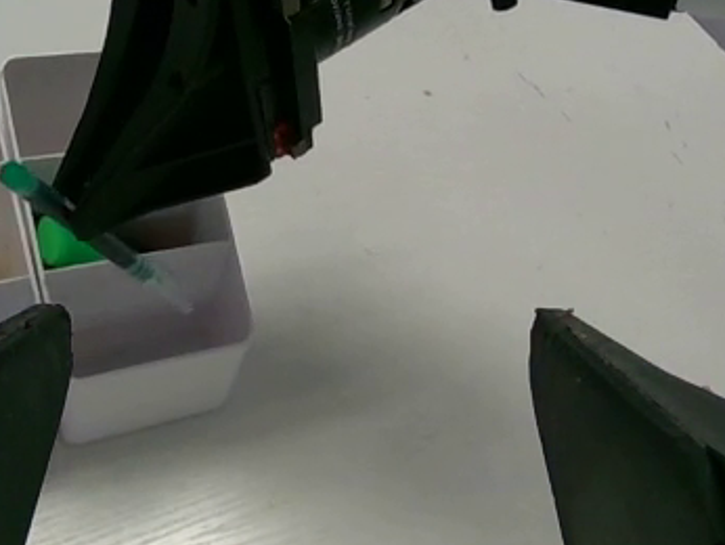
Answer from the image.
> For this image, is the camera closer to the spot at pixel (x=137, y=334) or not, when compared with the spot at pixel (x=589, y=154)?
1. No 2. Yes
2
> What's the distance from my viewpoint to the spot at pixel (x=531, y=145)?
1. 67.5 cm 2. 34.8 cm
1
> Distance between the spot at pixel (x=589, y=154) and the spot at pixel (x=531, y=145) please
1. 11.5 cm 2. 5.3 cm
2
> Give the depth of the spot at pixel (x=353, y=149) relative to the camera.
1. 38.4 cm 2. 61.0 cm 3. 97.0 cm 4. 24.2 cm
2
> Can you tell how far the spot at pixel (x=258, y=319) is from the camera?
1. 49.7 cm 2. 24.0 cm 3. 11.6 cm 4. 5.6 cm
1
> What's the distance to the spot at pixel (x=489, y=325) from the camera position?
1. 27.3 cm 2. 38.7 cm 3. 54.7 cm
3
